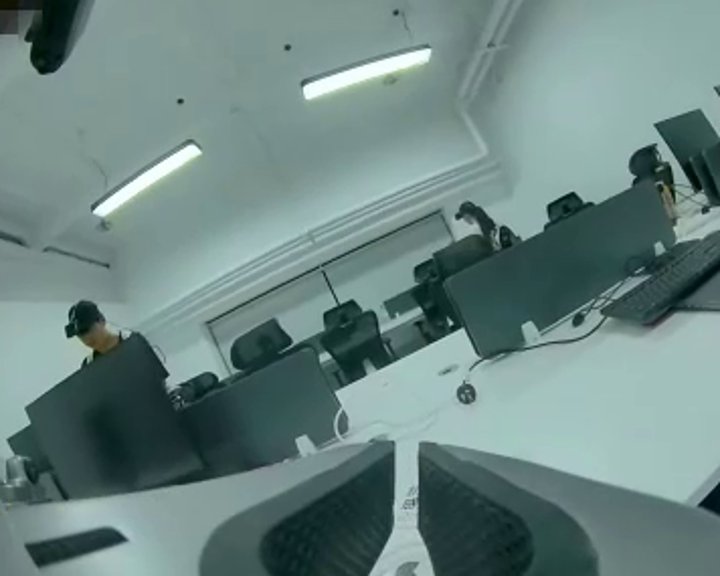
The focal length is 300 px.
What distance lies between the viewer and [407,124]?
3413mm

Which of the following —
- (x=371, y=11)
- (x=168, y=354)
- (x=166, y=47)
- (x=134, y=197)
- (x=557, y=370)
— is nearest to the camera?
(x=557, y=370)

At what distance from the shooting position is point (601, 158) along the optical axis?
2.035m

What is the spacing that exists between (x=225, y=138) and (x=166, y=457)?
10.847 ft

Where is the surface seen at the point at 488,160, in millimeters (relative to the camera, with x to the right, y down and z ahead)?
(1547, -1584, 3390)

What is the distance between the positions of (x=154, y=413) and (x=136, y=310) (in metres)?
3.732

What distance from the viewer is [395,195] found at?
3.377 metres

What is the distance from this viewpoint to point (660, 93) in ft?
4.163

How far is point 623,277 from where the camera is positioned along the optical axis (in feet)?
2.284

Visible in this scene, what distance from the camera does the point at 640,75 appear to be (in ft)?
4.410

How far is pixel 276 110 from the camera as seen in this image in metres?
2.985

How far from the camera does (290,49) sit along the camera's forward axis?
239.6 centimetres

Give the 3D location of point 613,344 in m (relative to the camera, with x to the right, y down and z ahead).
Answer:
(0.487, 0.111, 0.469)

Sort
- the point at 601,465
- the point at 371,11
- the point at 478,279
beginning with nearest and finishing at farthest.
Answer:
the point at 601,465
the point at 478,279
the point at 371,11

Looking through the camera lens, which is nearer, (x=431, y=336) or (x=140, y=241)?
(x=431, y=336)

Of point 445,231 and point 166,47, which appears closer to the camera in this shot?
point 166,47

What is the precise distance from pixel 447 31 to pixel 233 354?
3.600 metres

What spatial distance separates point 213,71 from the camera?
230.5 centimetres

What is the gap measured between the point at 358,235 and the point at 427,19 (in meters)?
2.505

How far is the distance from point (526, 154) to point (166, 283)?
14.760 feet

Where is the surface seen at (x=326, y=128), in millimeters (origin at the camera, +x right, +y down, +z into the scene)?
(-426, -1888, 3413)

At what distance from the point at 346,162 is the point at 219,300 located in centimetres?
222.2

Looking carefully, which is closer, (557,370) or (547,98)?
(557,370)
